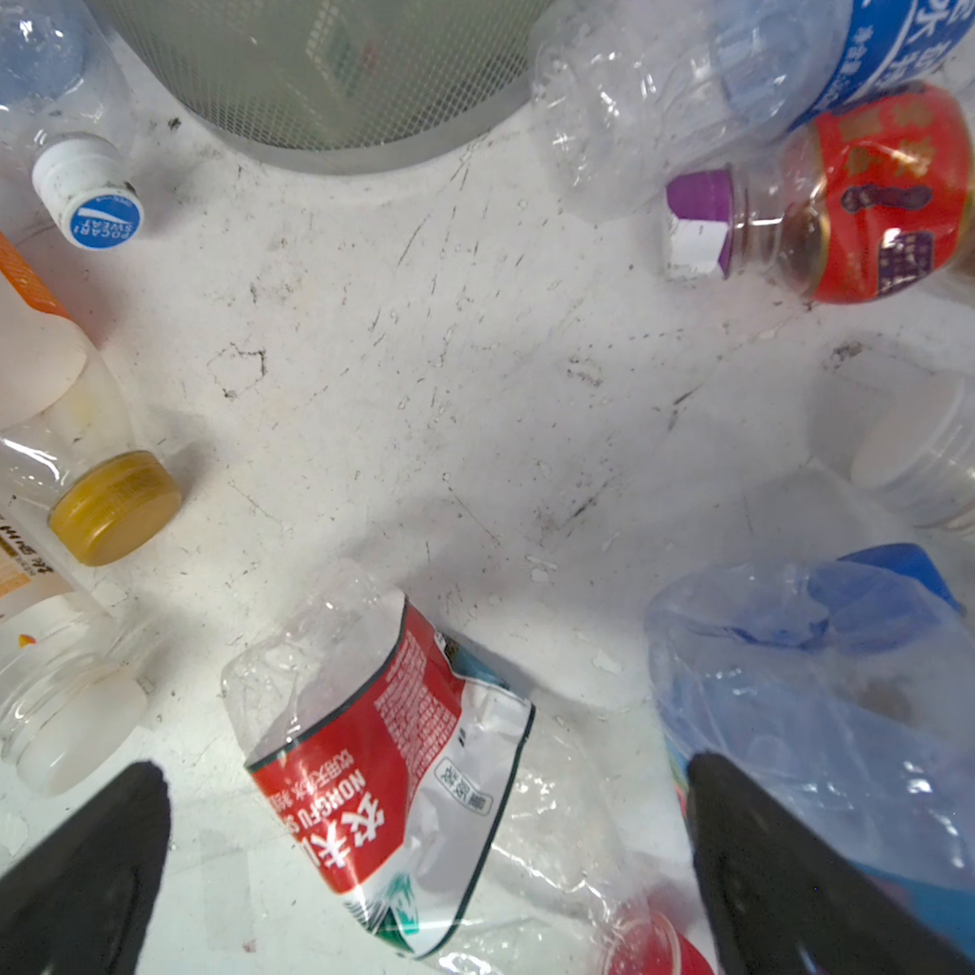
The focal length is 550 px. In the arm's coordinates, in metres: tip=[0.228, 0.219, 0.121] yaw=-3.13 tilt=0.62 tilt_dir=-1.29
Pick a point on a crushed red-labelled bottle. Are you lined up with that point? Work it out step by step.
Crushed red-labelled bottle: at (426, 783)
Spot straight below the gripper: (468, 662)
Gap right in the image ~ -0.009 m
Gap up in the image ~ -0.026 m
Image right, in the arm's axes = (cos(yaw), sin(yaw)) = (cos(-3.13), sin(-3.13)) = (-1.000, -0.012)
Image up, in the arm's axes = (-sin(yaw), cos(yaw)) = (0.012, -1.000)
Move = gap right * image right + gap up * image up = -0.009 * (-1.000, -0.012) + (-0.026) * (0.012, -1.000) = (0.009, 0.026) m
New position = tip + move = (0.228, 0.219) + (0.009, 0.026) = (0.237, 0.245) m
Length of the move = sqrt(0.009**2 + 0.026**2) = 0.028 m
Lined up (within 0.02 m)? 0.028 >= 0.02, so no
